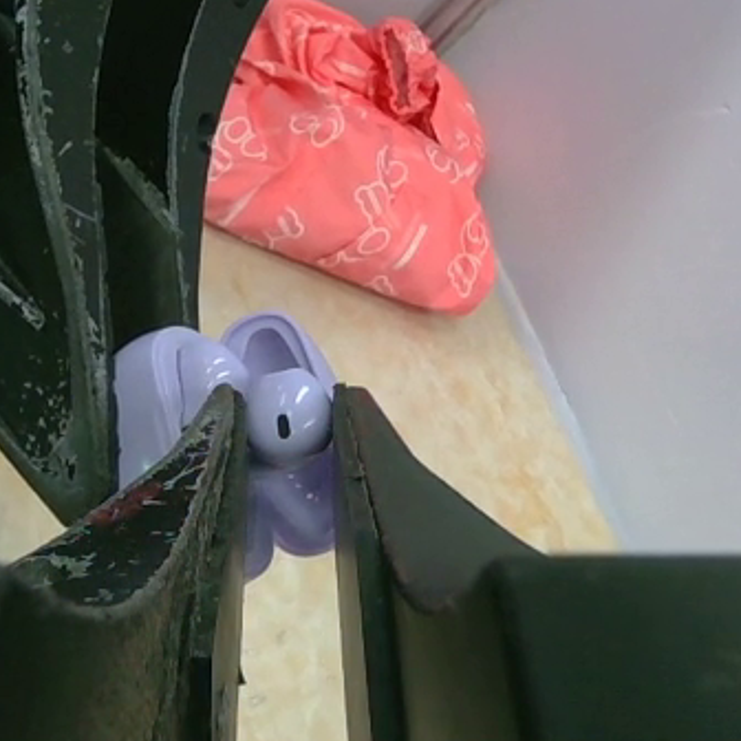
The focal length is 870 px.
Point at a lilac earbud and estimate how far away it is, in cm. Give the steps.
Position in the image: (290, 406)
Edge pixels: (290, 369), (290, 468)
Size in pixels = 468 − 369 = 99 px
True size ≈ 1.6 cm
Distance = focal length × true size / size in pixels = 870 × 1.6 / 99 = 14.1 cm
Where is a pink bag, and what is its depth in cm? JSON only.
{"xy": [349, 142], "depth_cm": 63.3}
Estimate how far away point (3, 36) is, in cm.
16.0
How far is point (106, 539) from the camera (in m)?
0.083
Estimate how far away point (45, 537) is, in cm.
42.4
